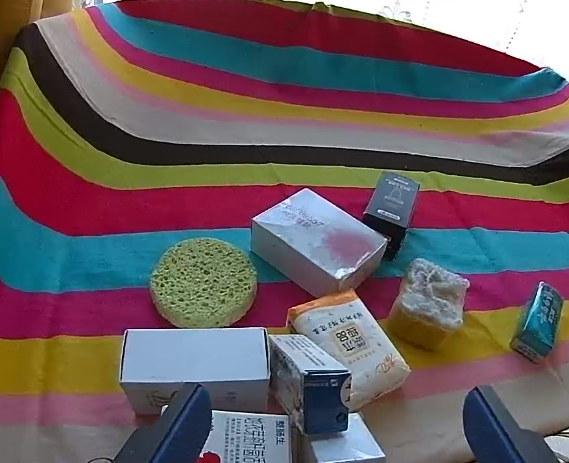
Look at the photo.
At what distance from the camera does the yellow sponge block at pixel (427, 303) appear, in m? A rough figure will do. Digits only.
0.27
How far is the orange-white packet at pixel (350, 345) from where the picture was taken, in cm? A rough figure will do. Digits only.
23
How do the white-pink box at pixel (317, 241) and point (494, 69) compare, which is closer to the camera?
white-pink box at pixel (317, 241)
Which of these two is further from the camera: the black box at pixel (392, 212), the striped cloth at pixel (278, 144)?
striped cloth
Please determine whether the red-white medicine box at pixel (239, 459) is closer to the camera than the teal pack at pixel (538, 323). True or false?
true
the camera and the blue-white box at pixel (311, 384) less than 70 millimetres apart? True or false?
false
